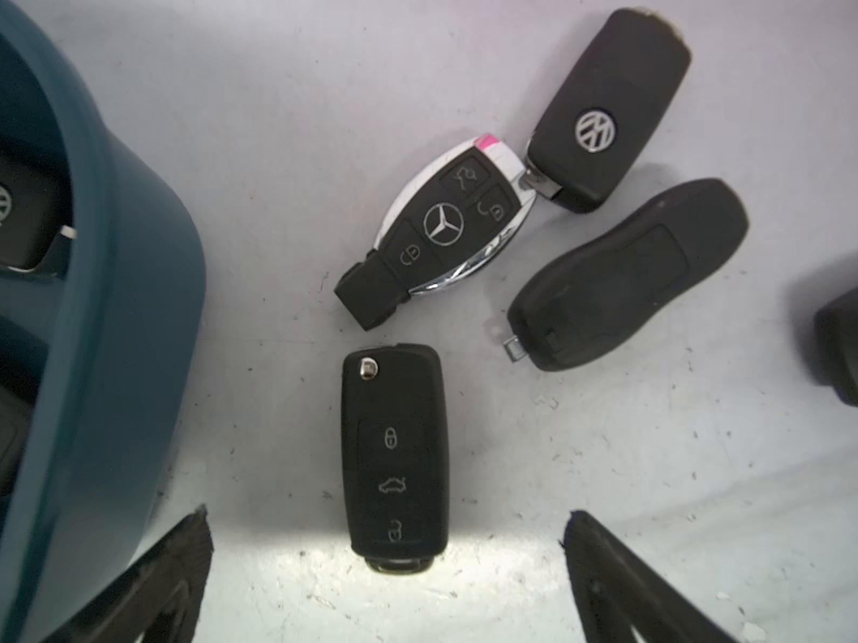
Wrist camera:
width of the plain black fob more than 6.5cm?
1: Yes
2: No
2: No
Pretend the robot grabs the chrome-edged key at pixel column 449, row 223 and brings it to the badge key at pixel column 611, row 111. Does the gripper carry it left or right in the frame?
1: left
2: right
2: right
Measured against the chrome-edged key at pixel column 449, row 223, does the plain black fob sit left or right in the frame?
1: left
2: right
2: right
Toward the badge key at pixel column 611, row 111 in the image: is the chrome-edged key at pixel column 449, row 223 moved up or down?
1: down
2: up
2: up
can you tell me if the plain black fob is down or up from the badge key at pixel column 611, row 111 in the picture?
1: up
2: down
2: down
